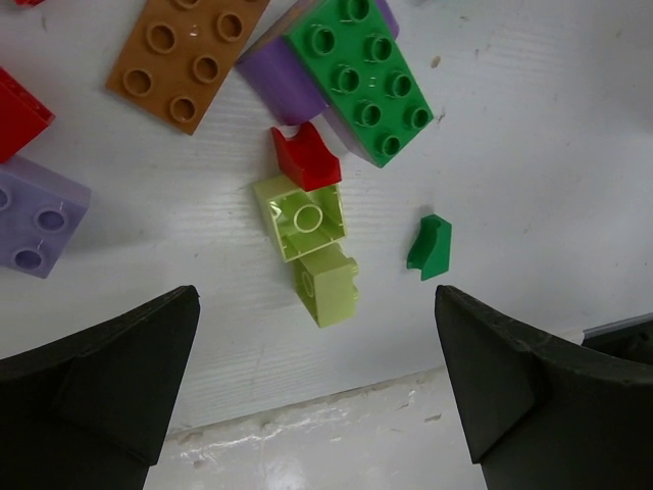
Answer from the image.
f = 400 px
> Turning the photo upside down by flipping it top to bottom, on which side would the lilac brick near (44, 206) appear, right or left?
left
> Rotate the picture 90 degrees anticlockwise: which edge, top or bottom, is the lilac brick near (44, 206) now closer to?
bottom
